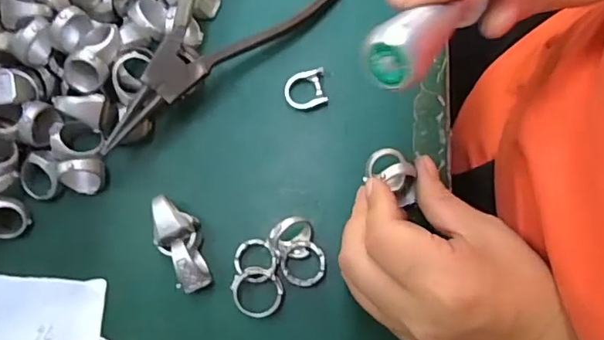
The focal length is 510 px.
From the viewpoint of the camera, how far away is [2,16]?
0.926 ft

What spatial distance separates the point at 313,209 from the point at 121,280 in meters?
0.114

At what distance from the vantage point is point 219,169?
297 mm

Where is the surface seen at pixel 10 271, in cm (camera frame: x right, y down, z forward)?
(-16.4, 5.7, 28.7)

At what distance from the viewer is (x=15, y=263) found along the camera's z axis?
28.9 centimetres

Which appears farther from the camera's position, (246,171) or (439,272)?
(246,171)

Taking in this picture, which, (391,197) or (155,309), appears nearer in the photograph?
(391,197)

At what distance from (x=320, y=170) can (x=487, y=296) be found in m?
0.119

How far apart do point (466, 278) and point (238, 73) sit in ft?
0.589

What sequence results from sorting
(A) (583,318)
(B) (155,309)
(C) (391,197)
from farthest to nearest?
1. (B) (155,309)
2. (C) (391,197)
3. (A) (583,318)

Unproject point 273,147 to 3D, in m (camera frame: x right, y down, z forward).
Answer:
(-0.016, -0.013, 0.299)

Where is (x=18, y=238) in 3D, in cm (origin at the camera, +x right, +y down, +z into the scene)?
(-16.1, 3.9, 29.1)

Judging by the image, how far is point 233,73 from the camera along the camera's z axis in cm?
31.4

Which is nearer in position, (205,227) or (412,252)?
(412,252)

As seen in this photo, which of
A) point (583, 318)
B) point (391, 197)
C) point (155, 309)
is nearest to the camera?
point (583, 318)

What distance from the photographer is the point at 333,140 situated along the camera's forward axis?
0.301m

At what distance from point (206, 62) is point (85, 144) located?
8.7 cm

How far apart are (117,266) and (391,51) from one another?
204 mm

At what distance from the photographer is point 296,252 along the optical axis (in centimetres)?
27.9

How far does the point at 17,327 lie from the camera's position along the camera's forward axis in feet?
0.920

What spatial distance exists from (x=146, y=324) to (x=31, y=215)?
91 millimetres

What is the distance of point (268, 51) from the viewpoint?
0.317 metres

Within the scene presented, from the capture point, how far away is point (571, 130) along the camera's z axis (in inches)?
9.79
